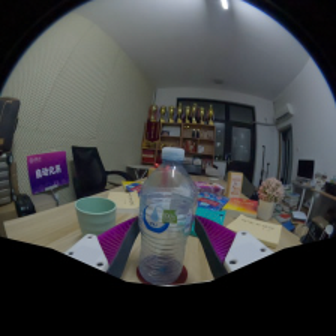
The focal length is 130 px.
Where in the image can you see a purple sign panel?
(48, 171)

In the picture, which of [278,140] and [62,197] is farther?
[278,140]

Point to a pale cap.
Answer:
[173, 155]

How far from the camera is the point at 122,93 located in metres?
2.08

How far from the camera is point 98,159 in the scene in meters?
1.51

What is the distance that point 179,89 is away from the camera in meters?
3.26

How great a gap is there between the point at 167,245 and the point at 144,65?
3210mm

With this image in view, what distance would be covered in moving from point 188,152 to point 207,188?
8.048 feet

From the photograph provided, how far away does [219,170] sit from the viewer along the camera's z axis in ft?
10.34

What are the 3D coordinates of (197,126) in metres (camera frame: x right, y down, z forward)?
(0.699, -0.997, 3.072)

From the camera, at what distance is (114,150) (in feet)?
7.53

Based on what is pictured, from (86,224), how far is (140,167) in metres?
2.75

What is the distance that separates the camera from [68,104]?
1.10 meters

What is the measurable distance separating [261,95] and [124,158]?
400.9 centimetres

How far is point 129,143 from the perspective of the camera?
2746 millimetres

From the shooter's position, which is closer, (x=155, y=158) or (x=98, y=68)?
(x=98, y=68)

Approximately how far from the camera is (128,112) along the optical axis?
2.44 meters

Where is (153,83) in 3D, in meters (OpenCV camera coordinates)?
(-0.420, -2.337, 3.088)

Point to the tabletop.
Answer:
(53, 225)

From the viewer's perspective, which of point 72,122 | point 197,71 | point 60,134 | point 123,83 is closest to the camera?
point 60,134
